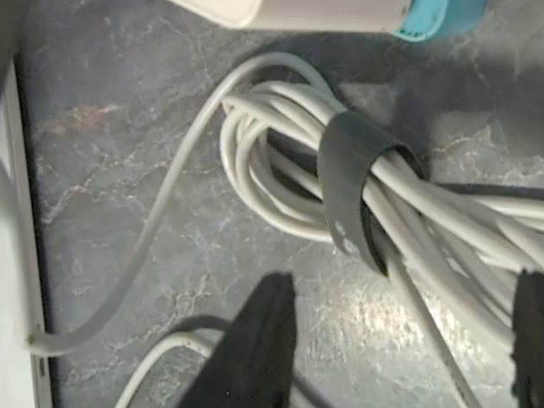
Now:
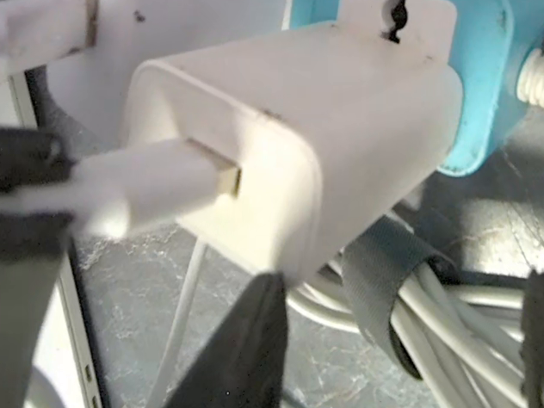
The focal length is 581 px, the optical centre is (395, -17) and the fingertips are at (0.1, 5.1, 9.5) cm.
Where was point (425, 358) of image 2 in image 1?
[392, 221]
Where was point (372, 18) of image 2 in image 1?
out of view
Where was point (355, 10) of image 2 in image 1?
out of view
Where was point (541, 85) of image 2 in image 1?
out of view
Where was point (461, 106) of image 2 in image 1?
out of view
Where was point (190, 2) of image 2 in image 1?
out of view
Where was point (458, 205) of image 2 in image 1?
[428, 119]
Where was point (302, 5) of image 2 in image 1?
out of view
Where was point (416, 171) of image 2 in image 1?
[375, 20]
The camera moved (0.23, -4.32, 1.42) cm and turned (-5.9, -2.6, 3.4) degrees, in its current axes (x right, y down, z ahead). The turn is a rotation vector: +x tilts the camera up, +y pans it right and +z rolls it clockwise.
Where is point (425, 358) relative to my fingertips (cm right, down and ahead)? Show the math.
Same point in image 1: (392, 221)
Lens distortion: small
With the camera's turn undone = (392, 221) rotated by (5.9, 2.6, -3.4) degrees = (430, 153)
Disparity in y = 153 - 358 = -205 px
Pixels from centre = 153 - (-17) = 170 px
Depth = (focal length * move down - pixels from centre * move ahead) / disparity = (581 * (-4.32) - 170 * 1.42) / (-205) = (-2509.92 - 241.4) / (-205) = -2751.32 / (-205) = 13.4 cm
Right of the camera ≈ 0.7 cm
Down from the camera ≈ 8.1 cm
Offset = (right, down, depth) - fingertips = (0.7, 8.1, 13.4) - (0.1, 5.1, 9.5) = (0.6, 3.0, 3.9) cm
Would closing now pinch that exact spot? no
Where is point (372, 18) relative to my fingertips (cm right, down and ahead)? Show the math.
Same point in image 1: out of view, so can't triangulate
Depth by eye ≈ 14.3 cm
Right of the camera = (x - centre x) * depth / focal length = (372 - 395) * 14.3 / 581 = -0.6 cm
Down from the camera = (y - centre y) * depth / focal length = (18 - (-17)) * 14.3 / 581 = 0.9 cm
Offset = (right, down, depth) - fingertips = (-0.6, 0.9, 14.3) - (0.1, 5.1, 9.5) = (-0.7, -4.2, 4.8) cm
Would closing now pinch that exact spot? no
